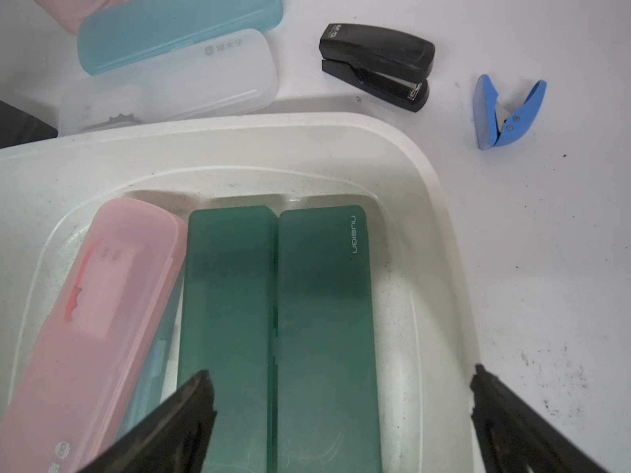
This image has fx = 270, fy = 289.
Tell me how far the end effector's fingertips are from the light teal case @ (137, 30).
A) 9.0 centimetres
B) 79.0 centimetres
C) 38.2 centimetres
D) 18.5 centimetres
C
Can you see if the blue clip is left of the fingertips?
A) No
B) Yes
A
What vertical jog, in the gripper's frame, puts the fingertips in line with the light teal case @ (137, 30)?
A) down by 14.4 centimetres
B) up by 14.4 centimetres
B
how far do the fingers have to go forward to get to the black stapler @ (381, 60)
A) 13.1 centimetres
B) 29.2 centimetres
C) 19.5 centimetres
C
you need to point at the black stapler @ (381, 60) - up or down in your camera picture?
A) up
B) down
A
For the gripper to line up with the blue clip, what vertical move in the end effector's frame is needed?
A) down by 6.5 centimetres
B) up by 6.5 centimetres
B
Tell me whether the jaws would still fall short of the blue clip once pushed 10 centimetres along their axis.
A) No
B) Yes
B
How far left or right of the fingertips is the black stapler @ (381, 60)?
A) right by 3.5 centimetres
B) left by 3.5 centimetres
A
